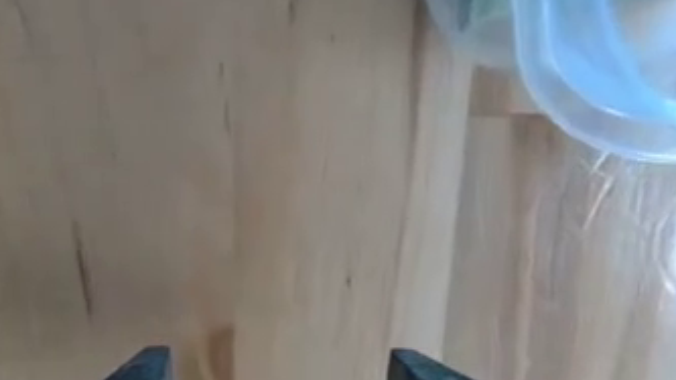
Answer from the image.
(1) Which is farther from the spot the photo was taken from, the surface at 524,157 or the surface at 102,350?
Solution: the surface at 524,157
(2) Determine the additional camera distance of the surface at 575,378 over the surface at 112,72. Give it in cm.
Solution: 5.0 centimetres
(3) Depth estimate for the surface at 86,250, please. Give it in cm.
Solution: 10.8 centimetres
